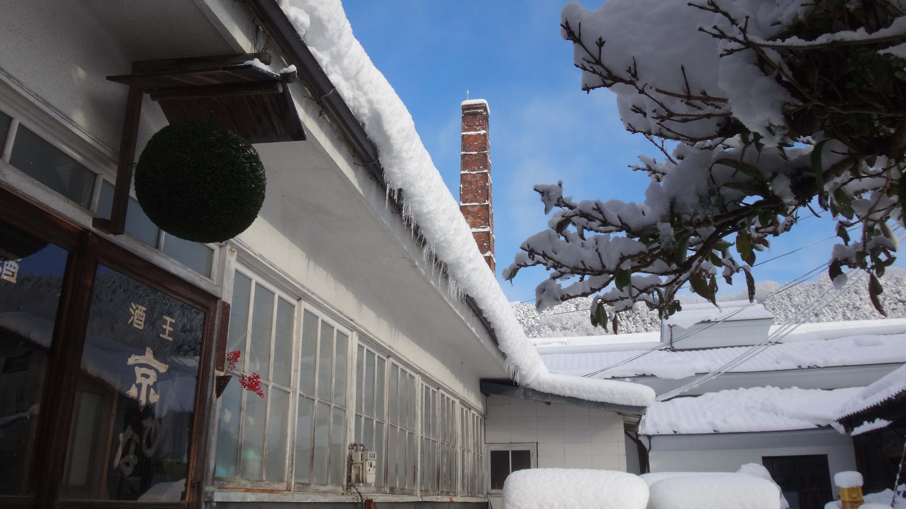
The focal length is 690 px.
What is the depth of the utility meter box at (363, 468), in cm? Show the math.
Opposite edges: (363, 450), (363, 483)
Real size ≈ 25.5 cm
Apparent size = 483 − 450 = 33 px
Depth = focal length × real size ÷ apparent size = 690 × 25.5 ÷ 33 = 533.2 cm
